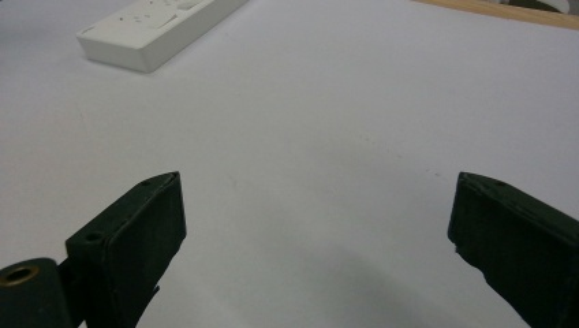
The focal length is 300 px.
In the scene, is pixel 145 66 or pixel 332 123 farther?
pixel 145 66

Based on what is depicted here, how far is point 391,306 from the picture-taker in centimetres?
12.5

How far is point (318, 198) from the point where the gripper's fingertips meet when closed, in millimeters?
55

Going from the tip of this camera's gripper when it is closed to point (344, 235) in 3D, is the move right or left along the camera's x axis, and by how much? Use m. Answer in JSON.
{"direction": "right", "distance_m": 0.019}

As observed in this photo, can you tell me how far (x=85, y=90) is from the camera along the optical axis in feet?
0.848

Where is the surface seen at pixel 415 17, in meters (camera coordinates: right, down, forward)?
(0.132, -0.153, 0.307)

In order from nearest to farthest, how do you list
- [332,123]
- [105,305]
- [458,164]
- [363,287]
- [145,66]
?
[105,305] < [363,287] < [458,164] < [332,123] < [145,66]

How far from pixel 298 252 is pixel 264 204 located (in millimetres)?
34

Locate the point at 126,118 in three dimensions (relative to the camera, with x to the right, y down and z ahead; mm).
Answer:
(-125, -35, 227)

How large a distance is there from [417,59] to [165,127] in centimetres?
21.2

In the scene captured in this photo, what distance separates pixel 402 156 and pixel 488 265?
0.115 meters

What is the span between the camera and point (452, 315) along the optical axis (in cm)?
12.1

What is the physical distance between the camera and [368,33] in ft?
0.953

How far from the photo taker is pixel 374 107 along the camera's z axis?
215 millimetres

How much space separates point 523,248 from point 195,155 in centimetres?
17.5

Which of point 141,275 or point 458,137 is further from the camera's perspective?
point 458,137

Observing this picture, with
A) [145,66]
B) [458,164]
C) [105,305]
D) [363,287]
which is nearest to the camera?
[105,305]

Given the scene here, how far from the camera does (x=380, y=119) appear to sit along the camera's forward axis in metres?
0.205

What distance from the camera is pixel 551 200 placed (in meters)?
0.153

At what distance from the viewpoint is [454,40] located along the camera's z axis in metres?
0.271

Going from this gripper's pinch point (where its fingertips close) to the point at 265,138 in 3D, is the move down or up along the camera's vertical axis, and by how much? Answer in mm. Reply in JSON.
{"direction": "up", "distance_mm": 23}

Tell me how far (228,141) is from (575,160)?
0.208 metres

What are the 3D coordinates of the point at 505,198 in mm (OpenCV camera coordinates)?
(49, 8, 67)

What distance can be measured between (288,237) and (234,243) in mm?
28

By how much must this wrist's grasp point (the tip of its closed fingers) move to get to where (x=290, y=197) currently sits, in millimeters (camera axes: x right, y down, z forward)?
(-8, 12, 54)

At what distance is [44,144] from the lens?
21.4cm

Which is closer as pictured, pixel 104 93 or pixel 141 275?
pixel 141 275
